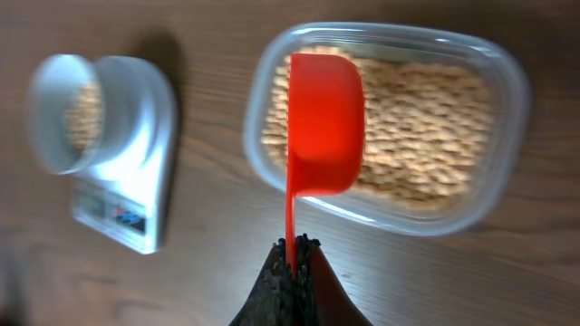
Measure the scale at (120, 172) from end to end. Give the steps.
Real size ≈ 21.8 cm
Edge pixels: (100, 231), (106, 57)
Size in the image = √((106 − 100)² + (231 − 57)²) = 174 px
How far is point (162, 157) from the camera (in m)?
0.323
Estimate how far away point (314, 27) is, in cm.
19.2
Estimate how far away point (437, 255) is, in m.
0.228
